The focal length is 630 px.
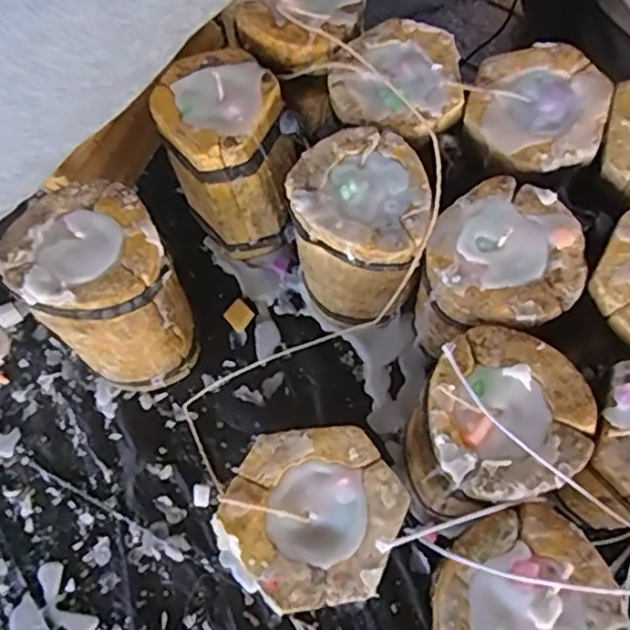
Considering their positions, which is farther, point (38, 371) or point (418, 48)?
point (38, 371)

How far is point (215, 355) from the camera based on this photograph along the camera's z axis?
0.516m

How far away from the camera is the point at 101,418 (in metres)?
0.503

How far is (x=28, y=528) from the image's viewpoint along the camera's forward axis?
0.479 m

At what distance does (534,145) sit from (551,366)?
5.77 inches

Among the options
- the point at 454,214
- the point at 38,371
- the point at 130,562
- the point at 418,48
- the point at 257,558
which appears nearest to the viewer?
the point at 257,558

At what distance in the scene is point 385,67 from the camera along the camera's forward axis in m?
0.421

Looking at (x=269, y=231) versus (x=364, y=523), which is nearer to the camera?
(x=364, y=523)

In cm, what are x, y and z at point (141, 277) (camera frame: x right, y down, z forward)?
(-10.2, -2.3, 37.6)

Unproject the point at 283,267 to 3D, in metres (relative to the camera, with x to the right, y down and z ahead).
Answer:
(-0.026, -0.040, 0.519)

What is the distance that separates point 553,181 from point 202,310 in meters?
0.289

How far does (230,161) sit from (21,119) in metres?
0.179

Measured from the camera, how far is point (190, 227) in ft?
1.791

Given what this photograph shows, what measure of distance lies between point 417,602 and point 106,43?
0.399 m

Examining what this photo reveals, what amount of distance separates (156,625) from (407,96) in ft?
1.328

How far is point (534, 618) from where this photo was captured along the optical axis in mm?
297

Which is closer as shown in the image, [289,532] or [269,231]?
[289,532]

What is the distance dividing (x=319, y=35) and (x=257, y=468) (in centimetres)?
28.8

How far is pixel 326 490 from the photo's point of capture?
0.334 metres

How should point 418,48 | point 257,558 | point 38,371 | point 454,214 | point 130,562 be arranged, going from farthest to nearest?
point 38,371 → point 130,562 → point 418,48 → point 454,214 → point 257,558

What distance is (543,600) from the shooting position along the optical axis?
300 mm

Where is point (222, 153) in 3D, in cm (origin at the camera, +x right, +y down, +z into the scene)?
(-6.0, -10.4, 40.4)

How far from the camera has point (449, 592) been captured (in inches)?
12.27
